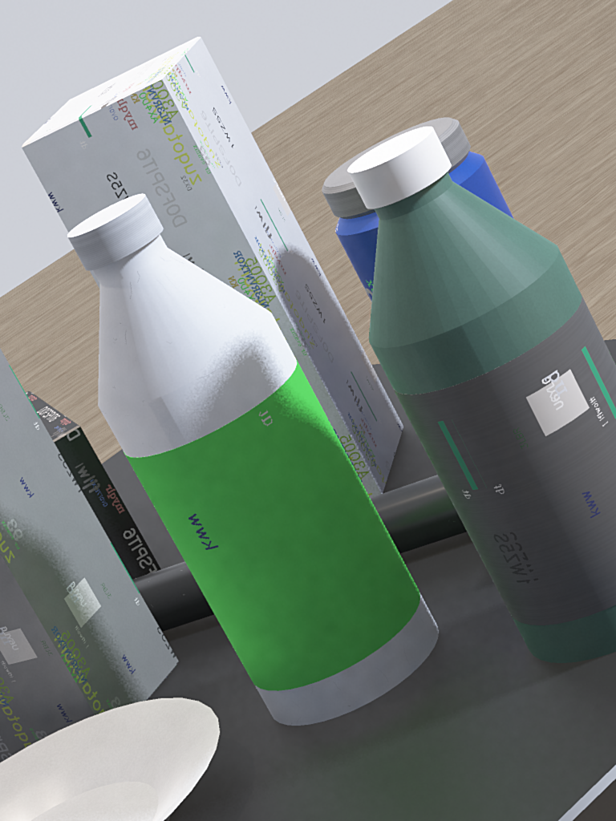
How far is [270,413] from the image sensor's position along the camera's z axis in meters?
0.76

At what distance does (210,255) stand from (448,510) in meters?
0.16

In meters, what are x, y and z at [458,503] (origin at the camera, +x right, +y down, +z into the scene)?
(0.049, 0.030, 0.733)

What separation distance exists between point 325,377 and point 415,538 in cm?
10.9

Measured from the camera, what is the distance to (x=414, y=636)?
0.79 meters

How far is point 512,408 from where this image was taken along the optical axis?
27.62 inches

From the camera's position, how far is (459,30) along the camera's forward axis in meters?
6.20

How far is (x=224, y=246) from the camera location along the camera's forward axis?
0.94m

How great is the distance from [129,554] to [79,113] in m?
0.20

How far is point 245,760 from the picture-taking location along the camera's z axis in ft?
2.59

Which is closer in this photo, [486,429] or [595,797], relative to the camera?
[595,797]

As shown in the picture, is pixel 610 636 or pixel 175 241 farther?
pixel 175 241

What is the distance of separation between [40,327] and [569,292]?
15.058 ft

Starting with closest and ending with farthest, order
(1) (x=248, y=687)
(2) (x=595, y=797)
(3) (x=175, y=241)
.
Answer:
(2) (x=595, y=797) < (1) (x=248, y=687) < (3) (x=175, y=241)

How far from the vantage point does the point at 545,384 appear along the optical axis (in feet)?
2.30

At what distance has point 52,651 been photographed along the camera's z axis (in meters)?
0.85

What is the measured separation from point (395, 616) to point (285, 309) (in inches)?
7.99

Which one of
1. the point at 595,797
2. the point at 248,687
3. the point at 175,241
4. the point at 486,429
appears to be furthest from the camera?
the point at 175,241

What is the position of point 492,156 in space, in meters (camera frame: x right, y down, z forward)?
(0.373, -0.514, 4.576)

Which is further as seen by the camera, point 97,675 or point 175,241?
point 175,241

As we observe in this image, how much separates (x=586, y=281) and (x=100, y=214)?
2.74 m

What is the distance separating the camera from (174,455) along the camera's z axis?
0.76 m

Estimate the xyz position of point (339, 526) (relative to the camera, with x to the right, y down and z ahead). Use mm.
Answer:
(11, 40, 774)
